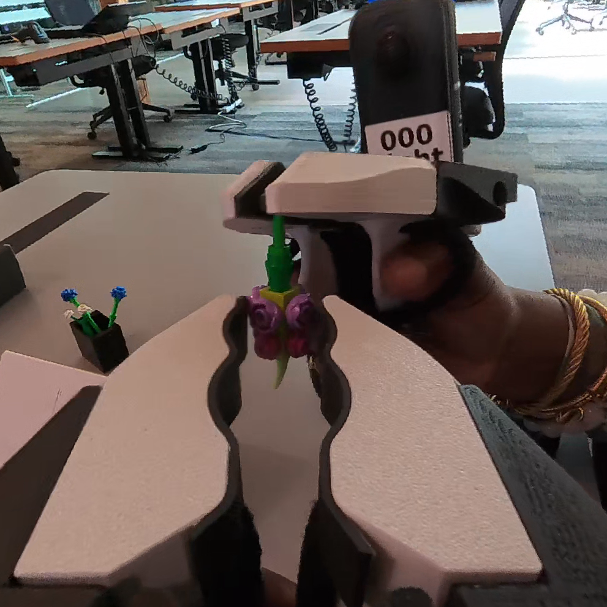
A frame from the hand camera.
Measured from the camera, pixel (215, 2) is 4335 mm away.
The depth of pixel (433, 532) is 66 mm.
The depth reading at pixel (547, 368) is 227 mm.
